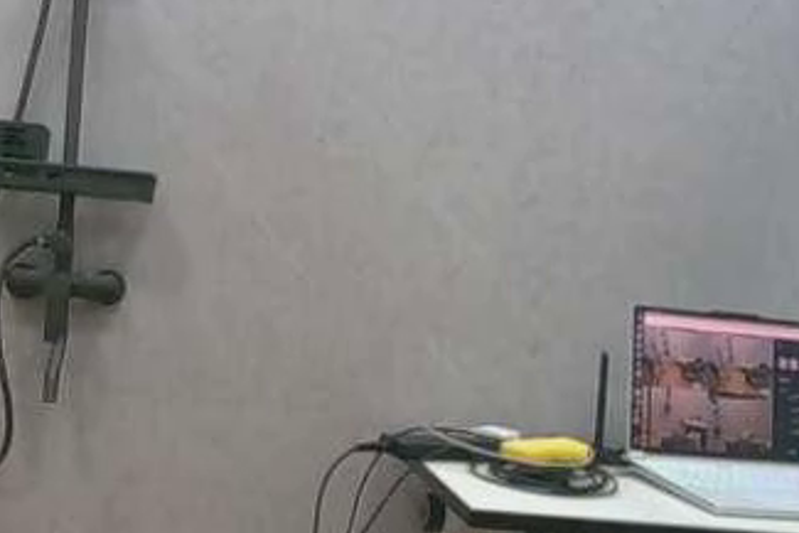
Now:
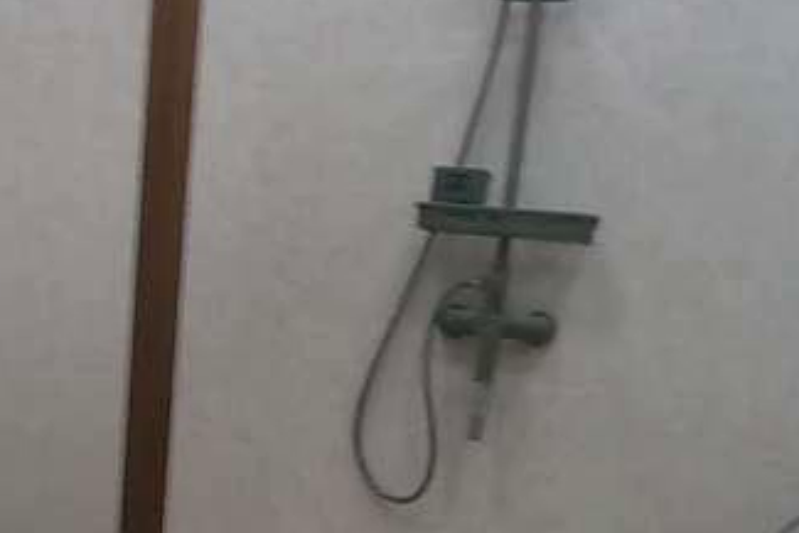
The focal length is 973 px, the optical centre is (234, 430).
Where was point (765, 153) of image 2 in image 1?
[300, 118]
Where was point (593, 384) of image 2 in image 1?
[161, 340]
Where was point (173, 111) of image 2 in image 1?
out of view
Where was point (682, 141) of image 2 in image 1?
[228, 103]
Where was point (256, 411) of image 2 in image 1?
out of view
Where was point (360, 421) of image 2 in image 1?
out of view
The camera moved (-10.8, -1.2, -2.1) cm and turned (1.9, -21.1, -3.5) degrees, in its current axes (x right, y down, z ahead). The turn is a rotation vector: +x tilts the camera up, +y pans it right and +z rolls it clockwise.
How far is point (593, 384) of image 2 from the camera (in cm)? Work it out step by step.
In image 1: (161, 340)
Lens distortion: small
With the camera's turn undone = (161, 340) rotated by (-1.9, 21.1, 3.5) degrees = (532, 377)
Parallax in x = 532 - 593 = -61 px
Pixels from centre = 532 - 234 = 298 px
Depth = (focal length * move right - pixels from centre * move ahead) / parallax = (973 * (-10.8) - 298 * (-2.1)) / (-61) = (-10508.4 - (-625.8)) / (-61) = -9882.6 / (-61) = 162.0 cm
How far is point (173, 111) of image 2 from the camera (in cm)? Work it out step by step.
In image 1: out of view, so can't triangulate
Depth ≈ 93.0 cm
